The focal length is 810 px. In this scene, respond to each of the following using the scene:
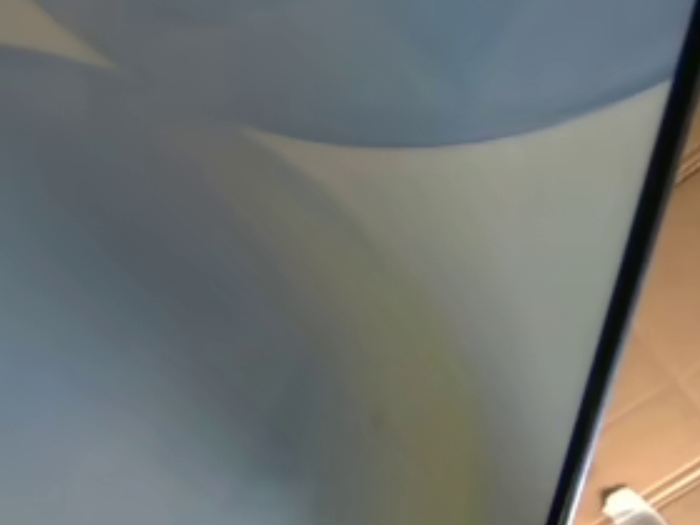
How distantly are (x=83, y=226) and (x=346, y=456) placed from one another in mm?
34

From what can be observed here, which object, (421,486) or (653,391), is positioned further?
(653,391)

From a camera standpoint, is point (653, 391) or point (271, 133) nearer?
point (271, 133)

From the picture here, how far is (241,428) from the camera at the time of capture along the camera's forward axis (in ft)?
0.259

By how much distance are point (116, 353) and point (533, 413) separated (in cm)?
4.0

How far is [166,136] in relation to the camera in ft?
0.221

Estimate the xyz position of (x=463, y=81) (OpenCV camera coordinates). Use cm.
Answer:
(0.9, -1.4, 6.9)

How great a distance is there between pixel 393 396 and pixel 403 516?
1.4 cm

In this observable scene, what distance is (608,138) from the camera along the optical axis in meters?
0.072

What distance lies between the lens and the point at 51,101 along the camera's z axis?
0.212ft

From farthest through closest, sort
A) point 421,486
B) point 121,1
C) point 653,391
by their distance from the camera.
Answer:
point 653,391 > point 421,486 > point 121,1

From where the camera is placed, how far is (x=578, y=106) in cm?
7.1

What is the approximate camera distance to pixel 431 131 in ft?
0.231

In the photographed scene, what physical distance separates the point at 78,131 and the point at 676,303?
40.58 inches

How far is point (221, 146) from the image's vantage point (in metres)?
0.068

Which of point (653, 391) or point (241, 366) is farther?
point (653, 391)

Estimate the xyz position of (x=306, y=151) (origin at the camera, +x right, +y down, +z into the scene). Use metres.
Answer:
(-0.004, -0.009, 0.070)

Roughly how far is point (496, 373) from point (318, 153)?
0.027m

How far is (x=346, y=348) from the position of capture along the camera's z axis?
0.077m

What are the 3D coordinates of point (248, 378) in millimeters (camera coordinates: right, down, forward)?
(-10, 11, 77)

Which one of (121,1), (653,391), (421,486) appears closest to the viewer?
(121,1)

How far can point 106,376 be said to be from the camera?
0.075m
